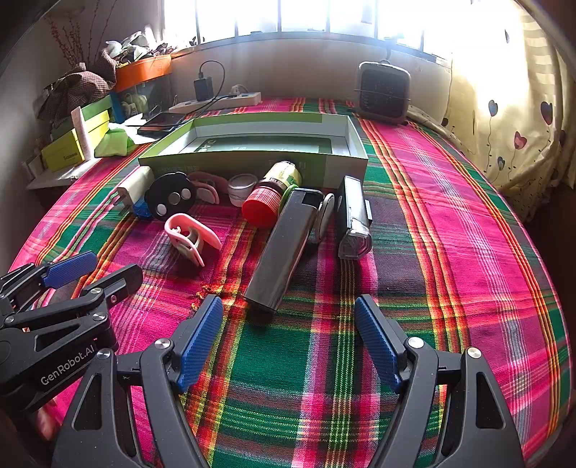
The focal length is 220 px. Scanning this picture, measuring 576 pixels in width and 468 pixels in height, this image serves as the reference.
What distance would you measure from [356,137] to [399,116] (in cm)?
25.8

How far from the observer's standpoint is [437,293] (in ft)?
0.404

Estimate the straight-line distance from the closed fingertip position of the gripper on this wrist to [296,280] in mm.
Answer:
14

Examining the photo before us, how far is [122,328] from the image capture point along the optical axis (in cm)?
10.6

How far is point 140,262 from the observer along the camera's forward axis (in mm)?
144

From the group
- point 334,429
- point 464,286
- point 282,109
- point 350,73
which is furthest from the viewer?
point 350,73

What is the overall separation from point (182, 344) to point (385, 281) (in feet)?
0.394

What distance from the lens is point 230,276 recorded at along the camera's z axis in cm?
13.7

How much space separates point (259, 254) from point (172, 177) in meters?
0.108

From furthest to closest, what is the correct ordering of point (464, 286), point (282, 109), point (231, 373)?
1. point (282, 109)
2. point (464, 286)
3. point (231, 373)

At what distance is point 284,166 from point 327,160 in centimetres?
3.9

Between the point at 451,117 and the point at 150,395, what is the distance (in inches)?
29.98

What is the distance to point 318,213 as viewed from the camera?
135mm

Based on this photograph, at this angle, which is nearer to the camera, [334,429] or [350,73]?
[334,429]

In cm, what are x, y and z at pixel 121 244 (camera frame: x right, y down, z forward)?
(-14.7, 0.2, 15.7)

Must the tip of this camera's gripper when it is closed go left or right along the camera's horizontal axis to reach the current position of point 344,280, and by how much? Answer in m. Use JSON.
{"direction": "right", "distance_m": 0.035}

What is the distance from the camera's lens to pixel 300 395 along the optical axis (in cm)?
8.8

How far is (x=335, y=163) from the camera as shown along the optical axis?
183mm

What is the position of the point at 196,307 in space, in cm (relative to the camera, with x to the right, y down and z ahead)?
(-5.4, 4.0, 12.1)

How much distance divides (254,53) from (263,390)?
29.46 inches

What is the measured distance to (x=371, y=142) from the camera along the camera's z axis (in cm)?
29.6

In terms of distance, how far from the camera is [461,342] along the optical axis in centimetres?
9.6

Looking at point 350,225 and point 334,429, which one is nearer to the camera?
point 334,429

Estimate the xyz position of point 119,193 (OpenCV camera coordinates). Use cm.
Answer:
(-16.6, -4.8, 17.0)

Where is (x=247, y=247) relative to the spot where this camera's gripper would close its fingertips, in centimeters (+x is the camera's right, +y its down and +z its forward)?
(-2.8, -3.3, 2.5)

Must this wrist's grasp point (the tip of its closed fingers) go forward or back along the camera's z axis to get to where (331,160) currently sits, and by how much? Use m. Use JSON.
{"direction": "forward", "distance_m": 0.051}

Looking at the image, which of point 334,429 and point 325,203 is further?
point 325,203
